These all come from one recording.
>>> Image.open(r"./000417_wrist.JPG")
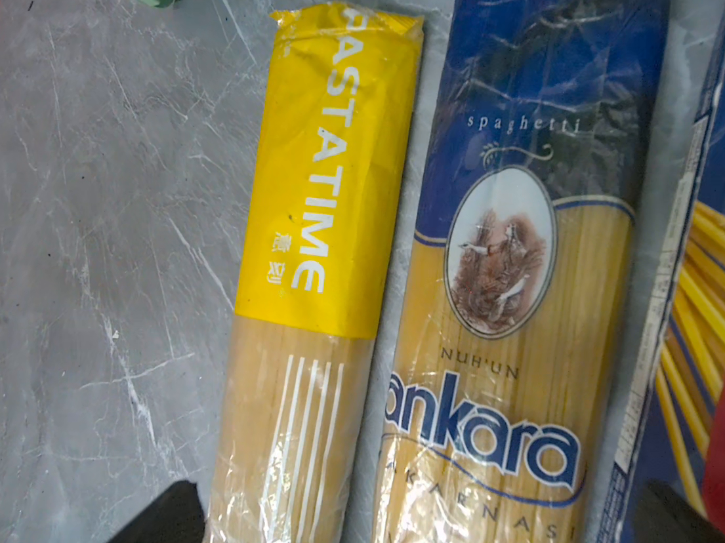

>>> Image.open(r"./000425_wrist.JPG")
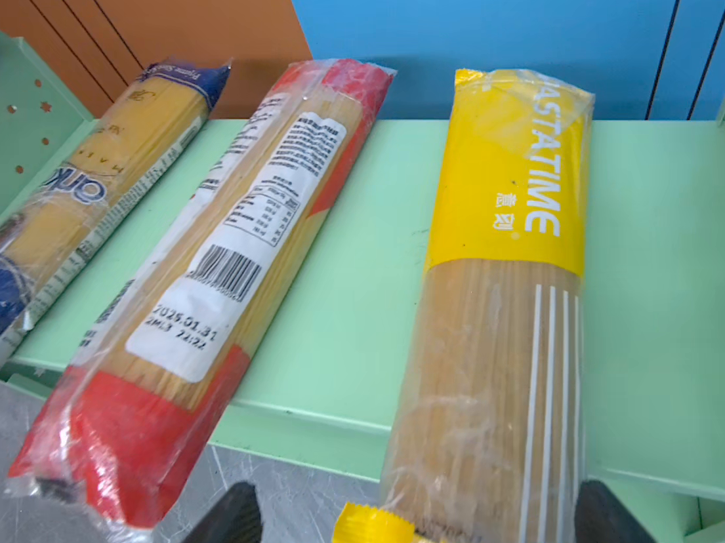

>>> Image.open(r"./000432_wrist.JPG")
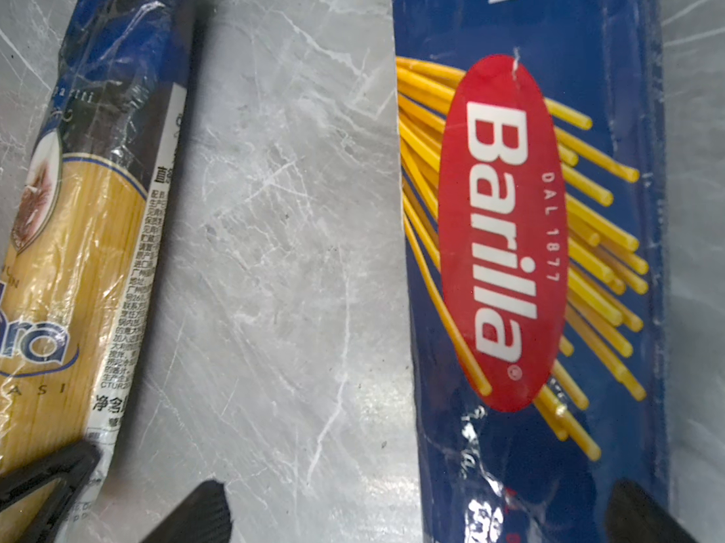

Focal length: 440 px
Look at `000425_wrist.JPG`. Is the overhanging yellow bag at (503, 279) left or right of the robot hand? Right
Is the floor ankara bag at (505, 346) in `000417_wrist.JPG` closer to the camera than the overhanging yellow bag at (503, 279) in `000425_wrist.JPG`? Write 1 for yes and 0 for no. 1
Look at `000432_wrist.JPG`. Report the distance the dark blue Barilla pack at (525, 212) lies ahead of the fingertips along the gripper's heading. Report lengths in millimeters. About 41 mm
